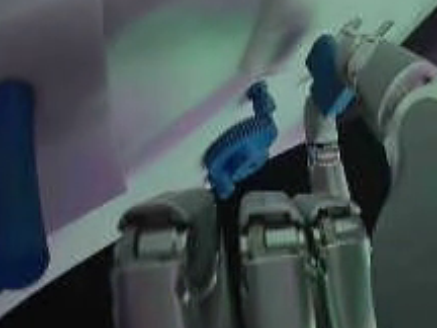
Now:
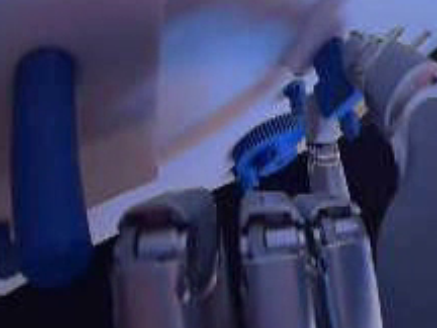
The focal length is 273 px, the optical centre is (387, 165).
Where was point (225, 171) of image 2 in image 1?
[201, 176]
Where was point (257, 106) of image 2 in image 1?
[222, 111]
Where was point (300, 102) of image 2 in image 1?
[266, 103]
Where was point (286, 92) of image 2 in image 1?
[249, 95]
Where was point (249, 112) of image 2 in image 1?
[214, 118]
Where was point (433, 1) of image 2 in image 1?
out of view
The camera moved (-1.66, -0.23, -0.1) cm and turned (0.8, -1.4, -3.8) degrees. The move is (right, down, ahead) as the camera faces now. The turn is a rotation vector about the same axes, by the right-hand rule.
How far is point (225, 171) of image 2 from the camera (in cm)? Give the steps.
Same point in image 1: (201, 176)
Lens distortion: too large to triangulate
Depth ≈ 20.9 cm
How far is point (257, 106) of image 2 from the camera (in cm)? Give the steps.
Same point in image 1: (222, 111)
Lens distortion: too large to triangulate
Depth ≈ 14.9 cm
